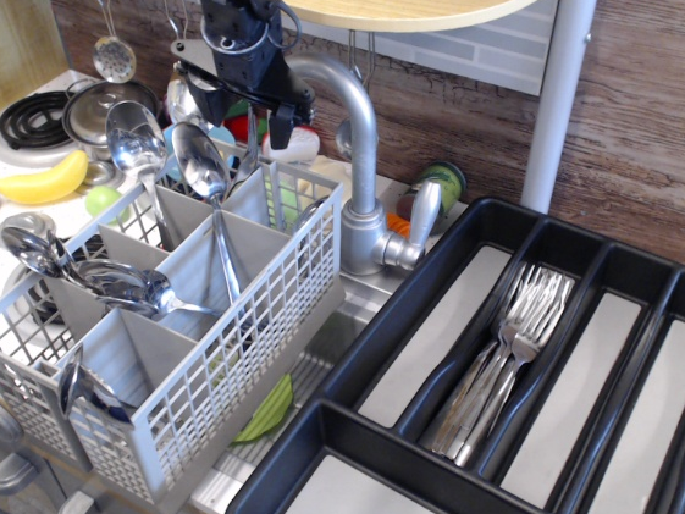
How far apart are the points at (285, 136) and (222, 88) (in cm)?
5.4
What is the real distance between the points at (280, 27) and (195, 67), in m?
0.066
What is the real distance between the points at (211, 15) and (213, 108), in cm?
11.9
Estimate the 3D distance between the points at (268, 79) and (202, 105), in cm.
6.5
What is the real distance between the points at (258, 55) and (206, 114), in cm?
9.2
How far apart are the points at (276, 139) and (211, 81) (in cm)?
6.0
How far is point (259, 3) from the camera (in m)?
0.414
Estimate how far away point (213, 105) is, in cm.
54.7
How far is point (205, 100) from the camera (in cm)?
52.9
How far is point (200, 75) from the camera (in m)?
0.514
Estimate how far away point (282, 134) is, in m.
0.529
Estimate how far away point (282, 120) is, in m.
0.510
